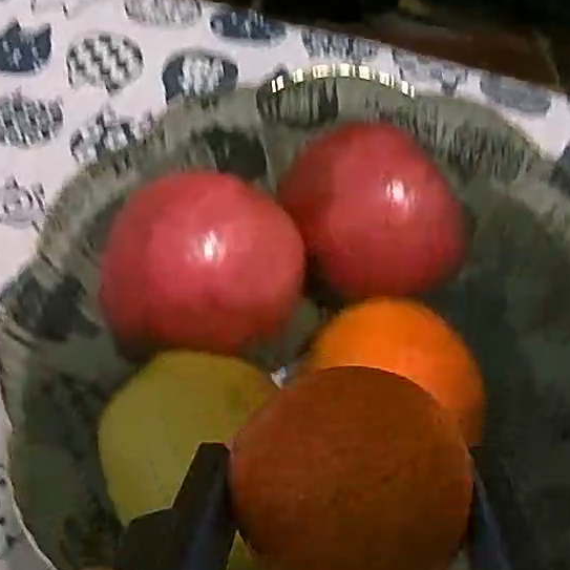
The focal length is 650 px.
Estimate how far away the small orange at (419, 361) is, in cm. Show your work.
Real span ≈ 5.8 cm
Opposite edges: (333, 319), (484, 393)
Apparent span = √((484 − 333)² + (393 − 319)²) = 168 px
Depth = focal length × real span ÷ apparent span = 650 × 5.8 ÷ 168 = 22.4 cm
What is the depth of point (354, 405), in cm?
10.2
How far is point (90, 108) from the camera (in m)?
0.292
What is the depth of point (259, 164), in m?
0.289
